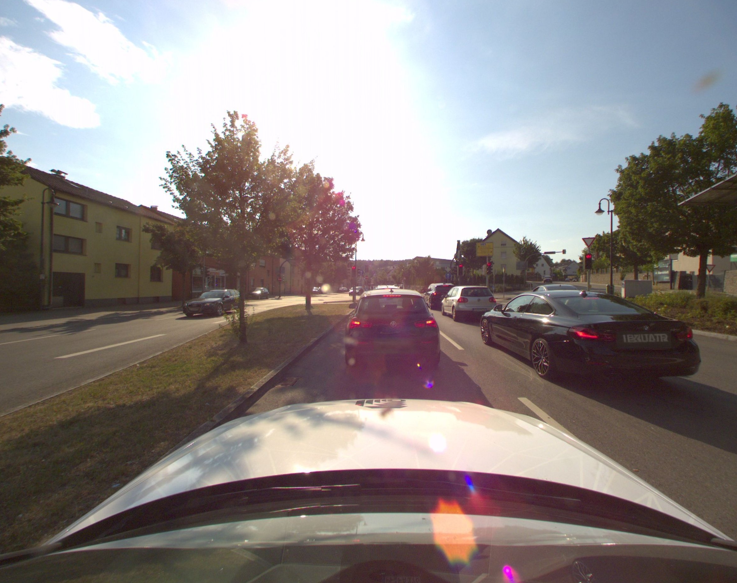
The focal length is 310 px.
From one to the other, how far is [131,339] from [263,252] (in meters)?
5.30

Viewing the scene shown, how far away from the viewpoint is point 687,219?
43.1 feet

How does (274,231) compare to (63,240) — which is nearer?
(274,231)

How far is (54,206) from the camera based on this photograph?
17.7 meters

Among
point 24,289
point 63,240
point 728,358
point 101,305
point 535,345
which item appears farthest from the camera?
point 101,305

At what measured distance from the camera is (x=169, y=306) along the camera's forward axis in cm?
2412

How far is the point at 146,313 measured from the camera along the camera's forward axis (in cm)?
1933

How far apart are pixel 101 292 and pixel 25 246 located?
4968 mm

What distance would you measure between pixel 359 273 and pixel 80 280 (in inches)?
852

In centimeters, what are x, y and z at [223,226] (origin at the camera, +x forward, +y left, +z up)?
(681, 319, 143)

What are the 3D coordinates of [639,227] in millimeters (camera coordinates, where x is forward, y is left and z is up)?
(13010, -11909, 2775)

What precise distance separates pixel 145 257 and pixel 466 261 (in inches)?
1757

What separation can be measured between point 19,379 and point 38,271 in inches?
723

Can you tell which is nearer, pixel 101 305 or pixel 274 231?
pixel 274 231

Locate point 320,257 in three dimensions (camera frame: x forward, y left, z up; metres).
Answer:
(16.93, 2.61, 1.88)

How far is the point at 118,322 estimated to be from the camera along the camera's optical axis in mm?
14293

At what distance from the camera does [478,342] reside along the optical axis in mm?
7870

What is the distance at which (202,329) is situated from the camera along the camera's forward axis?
439 inches

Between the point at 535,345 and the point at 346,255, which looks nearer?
the point at 535,345

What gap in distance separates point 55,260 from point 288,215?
66.1 ft

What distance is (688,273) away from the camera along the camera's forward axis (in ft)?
130

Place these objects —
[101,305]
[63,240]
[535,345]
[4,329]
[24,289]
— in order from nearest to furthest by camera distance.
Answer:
1. [535,345]
2. [4,329]
3. [24,289]
4. [63,240]
5. [101,305]

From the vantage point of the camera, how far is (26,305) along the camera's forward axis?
1805 centimetres
